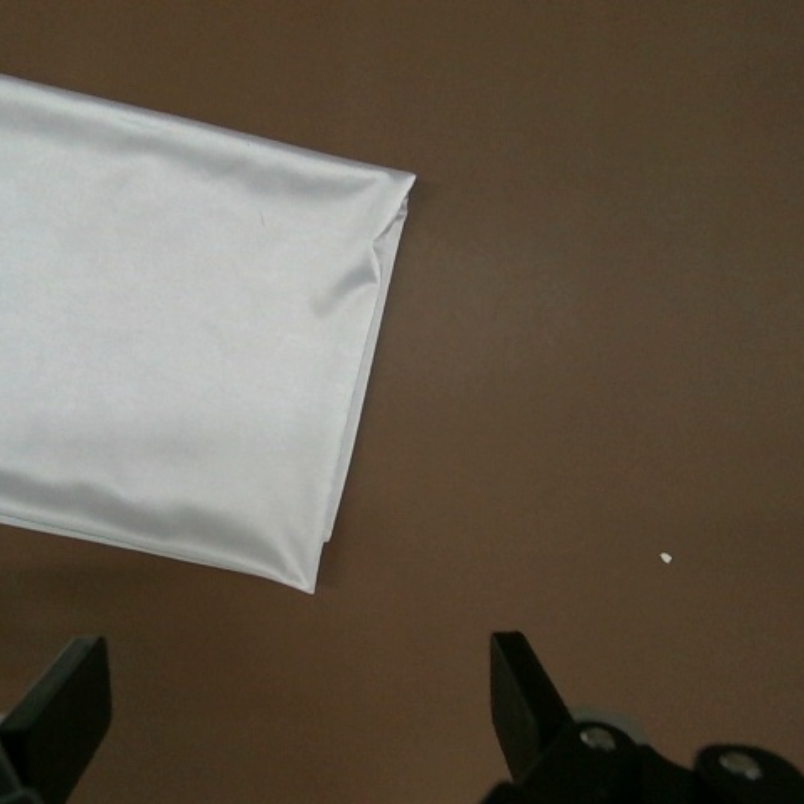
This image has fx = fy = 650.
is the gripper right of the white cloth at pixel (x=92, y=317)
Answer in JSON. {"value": true}
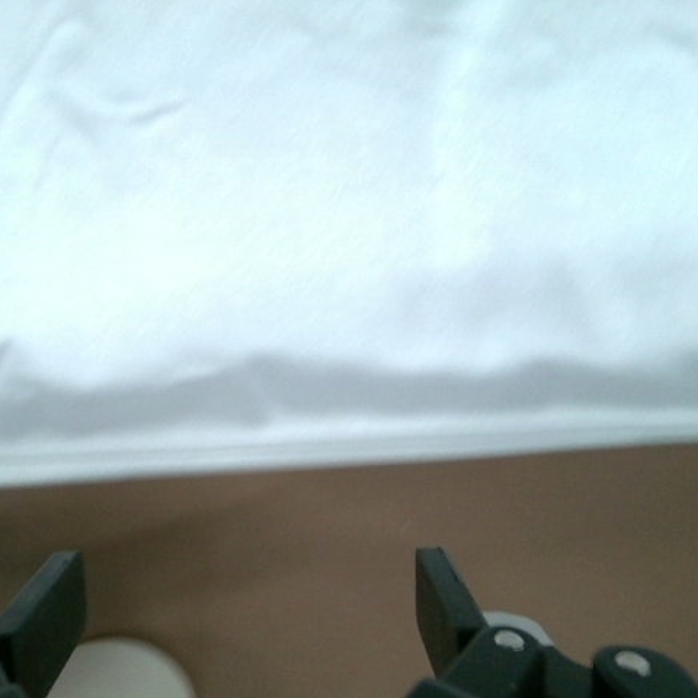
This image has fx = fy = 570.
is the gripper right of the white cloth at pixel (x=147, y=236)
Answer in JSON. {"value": true}
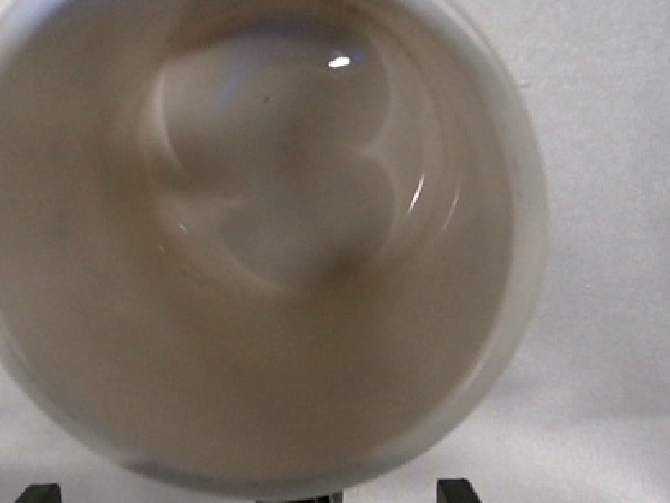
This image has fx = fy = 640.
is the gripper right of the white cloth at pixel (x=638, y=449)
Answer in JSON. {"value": false}
